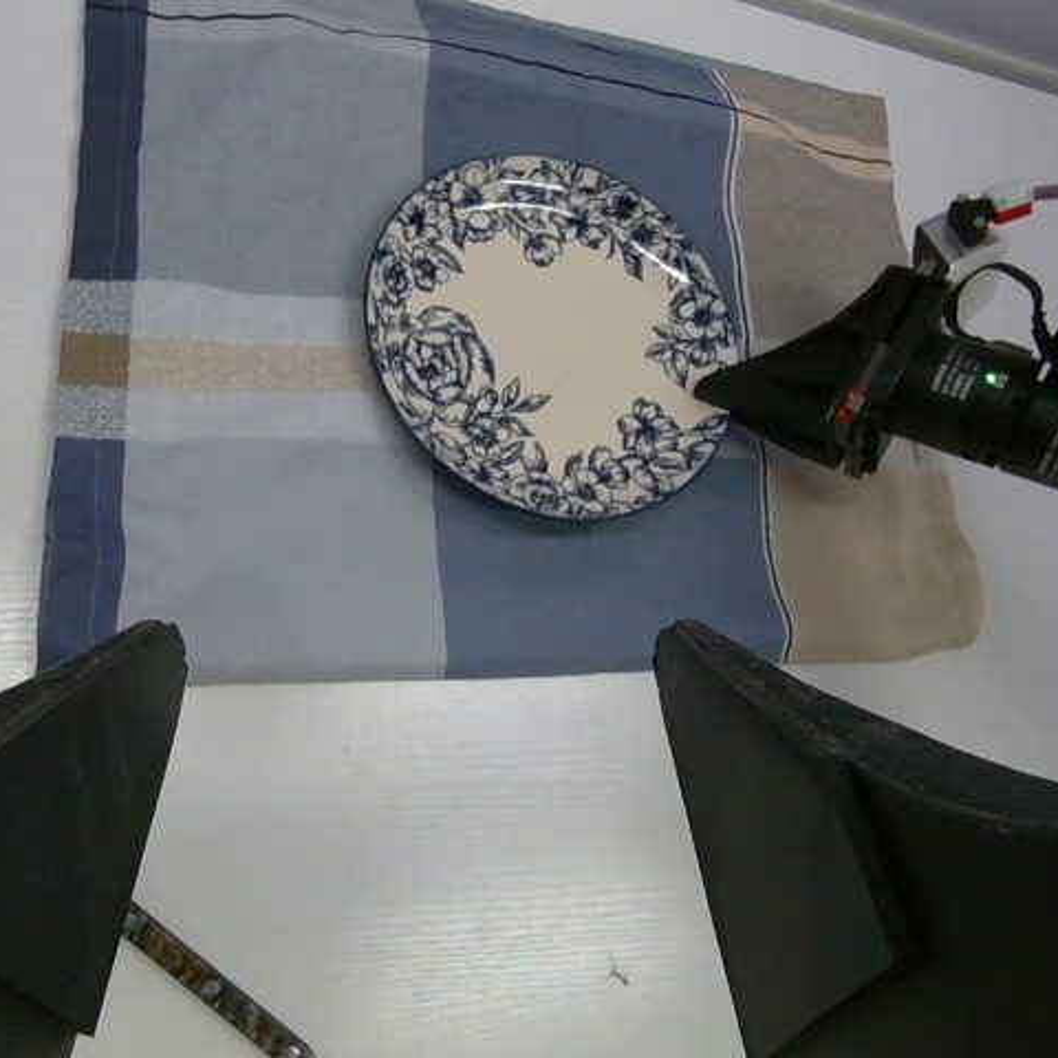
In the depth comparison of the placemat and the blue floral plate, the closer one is the placemat.
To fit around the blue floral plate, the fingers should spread 21.6cm.
